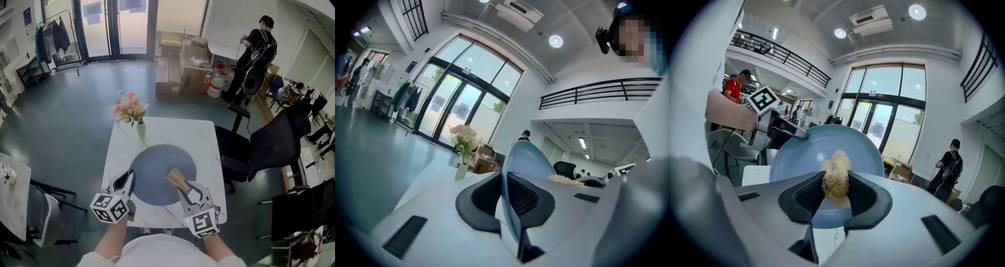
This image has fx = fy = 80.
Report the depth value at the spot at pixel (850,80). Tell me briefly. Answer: It's about 377 centimetres away.
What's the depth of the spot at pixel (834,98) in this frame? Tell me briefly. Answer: 386 centimetres or so.
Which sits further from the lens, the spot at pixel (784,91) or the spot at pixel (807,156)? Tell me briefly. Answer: The spot at pixel (784,91).
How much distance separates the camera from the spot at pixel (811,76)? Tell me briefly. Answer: 361 centimetres from the camera.
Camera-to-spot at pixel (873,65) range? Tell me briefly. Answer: I'd say 291 centimetres.
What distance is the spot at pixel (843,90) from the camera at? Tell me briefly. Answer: It's about 385 centimetres away.
